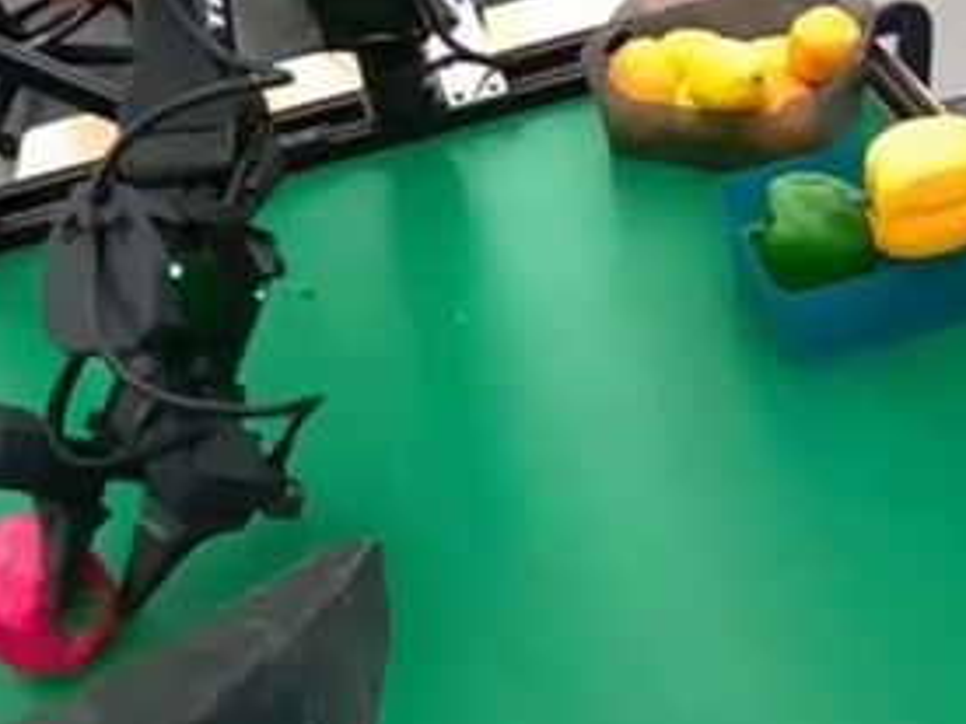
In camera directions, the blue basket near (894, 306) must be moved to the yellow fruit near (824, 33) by 2 cm left, 20 cm up and 11 cm forward.
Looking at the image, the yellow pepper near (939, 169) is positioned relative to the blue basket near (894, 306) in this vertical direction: up.
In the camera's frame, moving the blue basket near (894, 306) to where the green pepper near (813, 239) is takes 5 cm left, 4 cm up and 3 cm back.
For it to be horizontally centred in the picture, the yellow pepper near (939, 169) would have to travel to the left.
